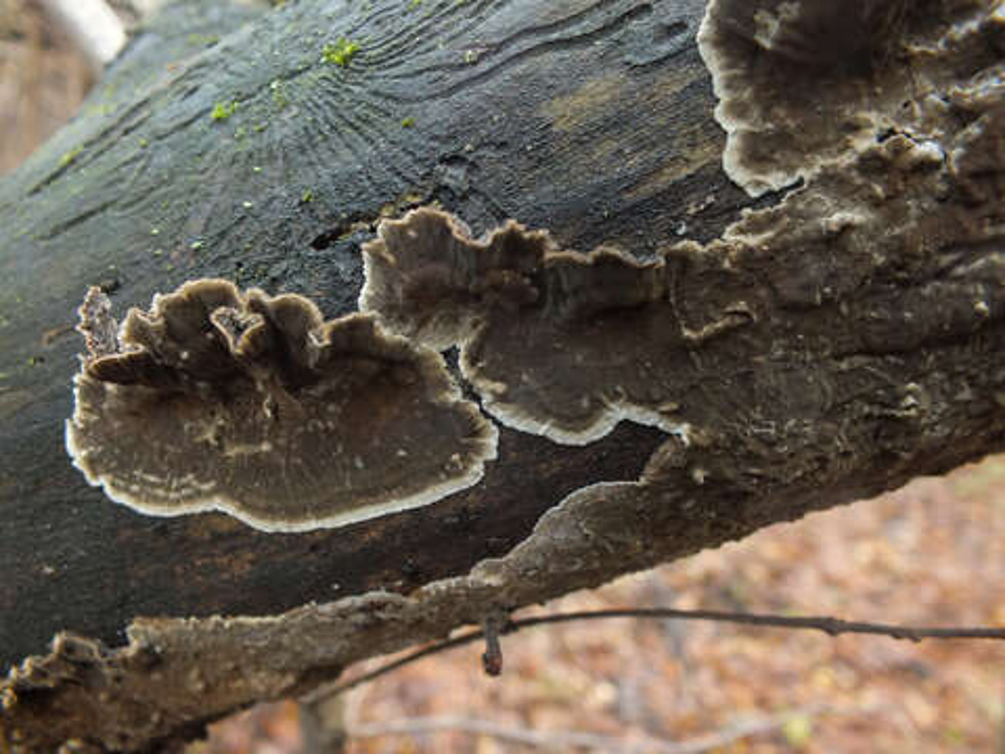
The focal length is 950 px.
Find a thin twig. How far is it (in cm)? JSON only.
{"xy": [493, 644], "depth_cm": 11.9}
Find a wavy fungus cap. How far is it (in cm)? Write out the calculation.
Location: (264, 411)
Edges: (76, 386), (495, 440)
Size in pixels = √((495 − 76)² + (440 − 386)²) = 422 px
Actual size ≈ 4.5 cm
Depth = focal length × actual size / size in pixels = 950 × 4.5 / 422 = 10.1 cm
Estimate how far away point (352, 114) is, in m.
0.111
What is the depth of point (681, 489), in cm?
10.7
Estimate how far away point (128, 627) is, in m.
0.114
